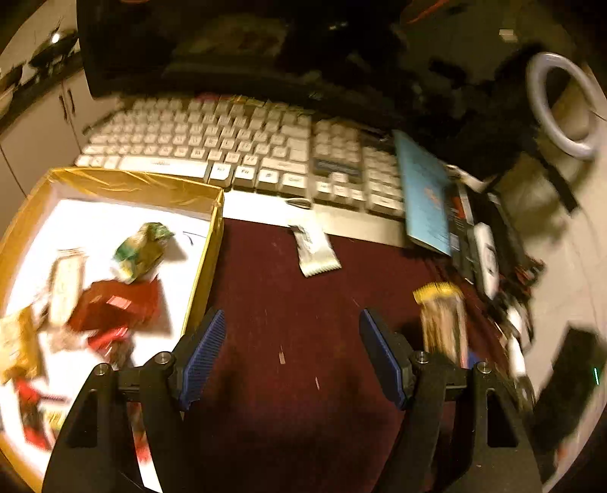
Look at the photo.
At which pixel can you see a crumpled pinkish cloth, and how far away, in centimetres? I can't see the crumpled pinkish cloth here.
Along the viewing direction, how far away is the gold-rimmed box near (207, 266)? Maybe 14.8 cm.
